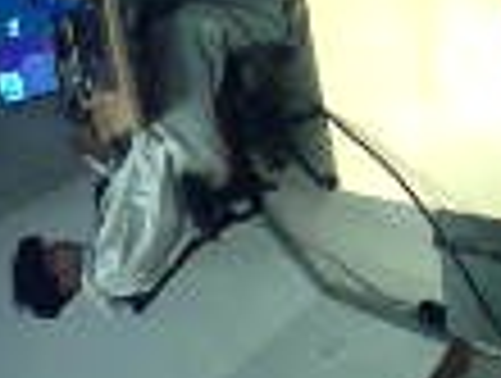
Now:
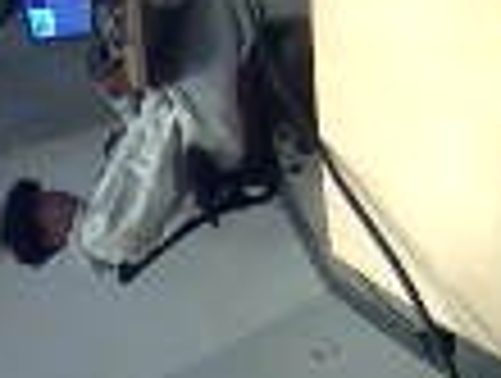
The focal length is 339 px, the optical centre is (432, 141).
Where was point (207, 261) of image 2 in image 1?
[206, 288]
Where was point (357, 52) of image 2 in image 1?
[345, 55]
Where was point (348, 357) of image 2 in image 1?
[353, 348]
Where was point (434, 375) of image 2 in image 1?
[436, 345]
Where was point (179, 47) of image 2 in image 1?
[162, 83]
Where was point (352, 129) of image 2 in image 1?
[348, 95]
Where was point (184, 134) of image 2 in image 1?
[176, 162]
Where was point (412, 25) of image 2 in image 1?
[374, 36]
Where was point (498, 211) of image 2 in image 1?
[432, 118]
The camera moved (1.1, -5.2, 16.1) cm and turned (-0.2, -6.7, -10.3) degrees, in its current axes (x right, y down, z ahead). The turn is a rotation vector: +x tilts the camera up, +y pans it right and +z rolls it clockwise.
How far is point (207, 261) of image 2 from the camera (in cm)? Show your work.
In image 1: (206, 288)
Lens distortion: too large to triangulate
Depth ~ 150.7 cm
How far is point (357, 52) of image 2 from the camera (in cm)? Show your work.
In image 1: (345, 55)
Lens distortion: small
With the camera's turn undone = (345, 55) rotated by (0.2, 6.7, 10.3) degrees = (402, 45)
Shift in x = 402 - 357 = 45 px
Pixels from centre = 402 - 432 = -30 px
Depth = (focal length * move right - pixels from centre * move ahead) / shift = (339 * 1.1 - (-30) * 16.1) / 45 = (372.9 - (-483)) / 45 = 855.9 / 45 = 19.0 cm
